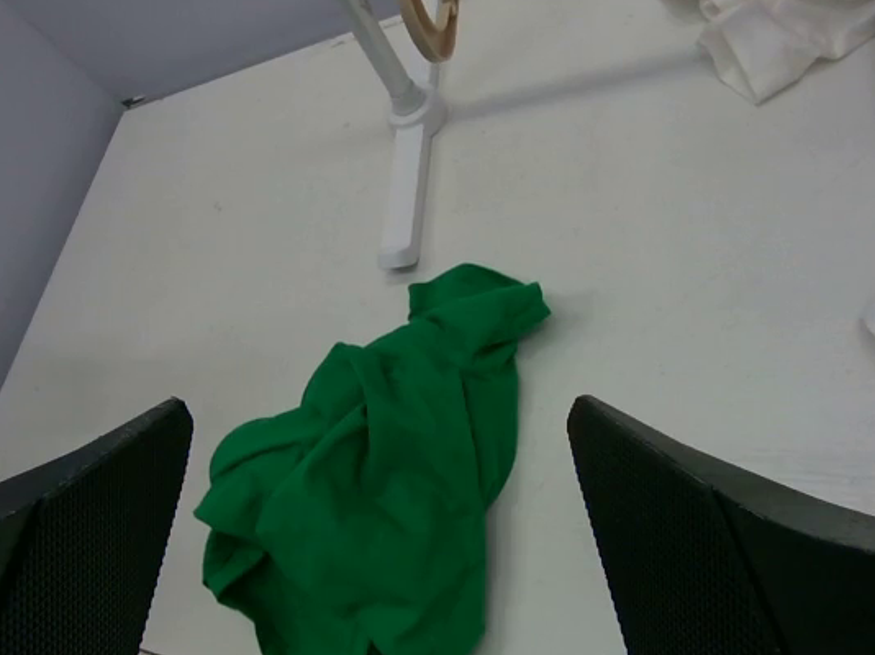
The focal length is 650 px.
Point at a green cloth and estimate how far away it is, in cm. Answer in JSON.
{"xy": [346, 503], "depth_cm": 40.4}
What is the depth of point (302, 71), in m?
0.812
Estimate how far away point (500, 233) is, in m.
0.542
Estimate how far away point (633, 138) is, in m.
0.519
